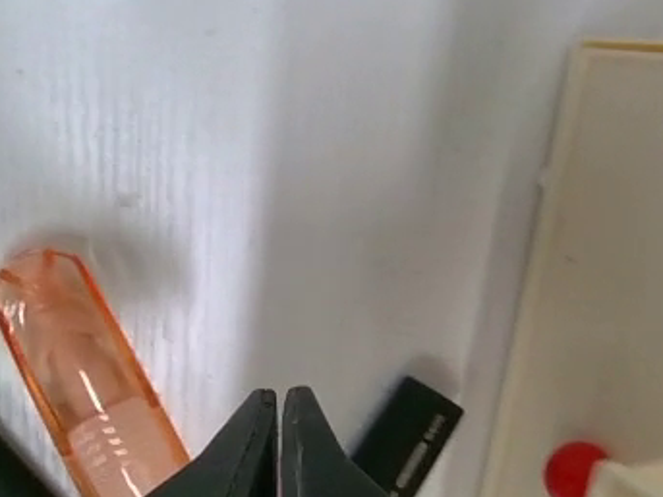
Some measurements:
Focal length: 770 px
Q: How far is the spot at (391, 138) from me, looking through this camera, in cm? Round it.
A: 19 cm
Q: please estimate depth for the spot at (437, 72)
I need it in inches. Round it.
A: 8 in
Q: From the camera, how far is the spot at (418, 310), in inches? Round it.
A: 8 in
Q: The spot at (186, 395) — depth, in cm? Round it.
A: 18 cm
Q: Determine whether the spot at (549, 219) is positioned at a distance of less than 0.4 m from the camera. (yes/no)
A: Yes
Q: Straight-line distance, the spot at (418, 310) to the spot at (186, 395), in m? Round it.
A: 0.07 m
